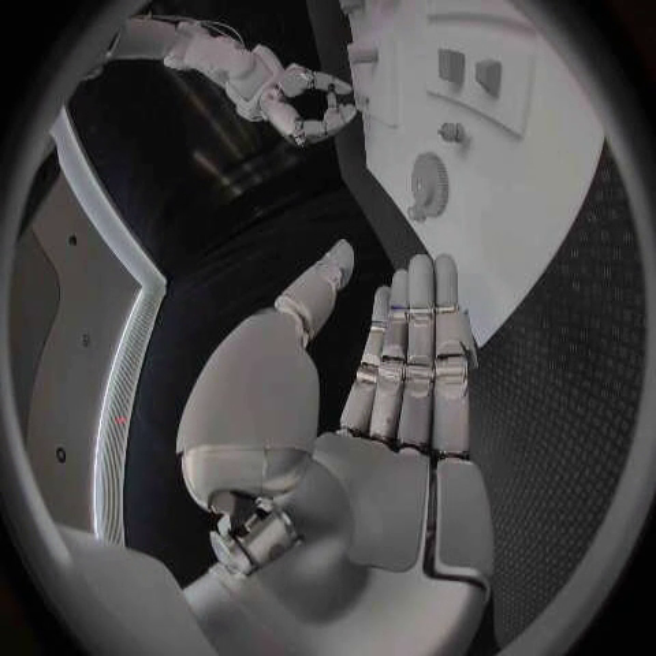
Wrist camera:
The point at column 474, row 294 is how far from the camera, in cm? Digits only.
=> 16
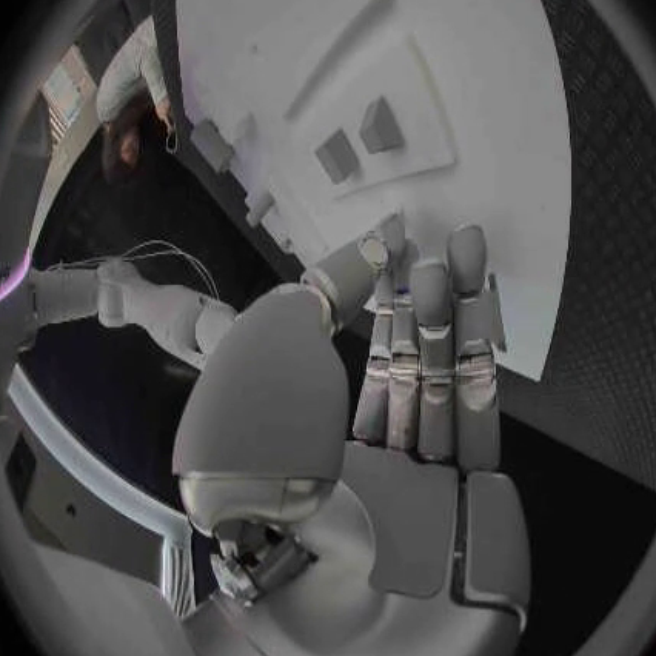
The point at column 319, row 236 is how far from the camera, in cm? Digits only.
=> 24
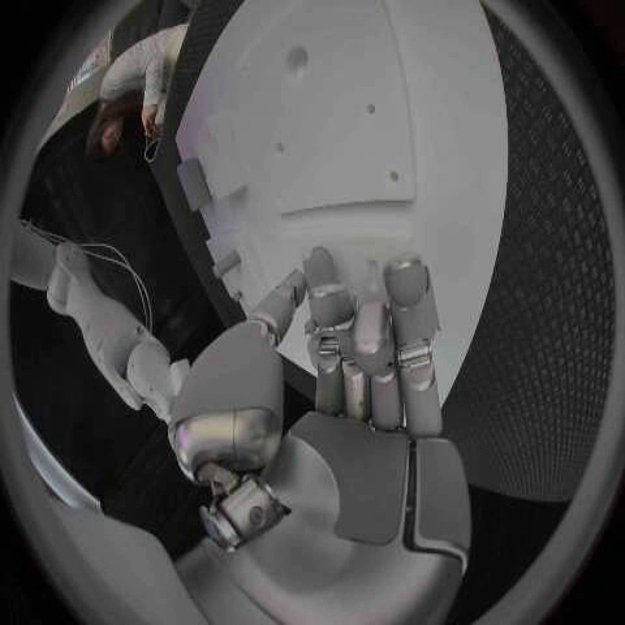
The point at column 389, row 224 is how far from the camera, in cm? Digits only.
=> 10
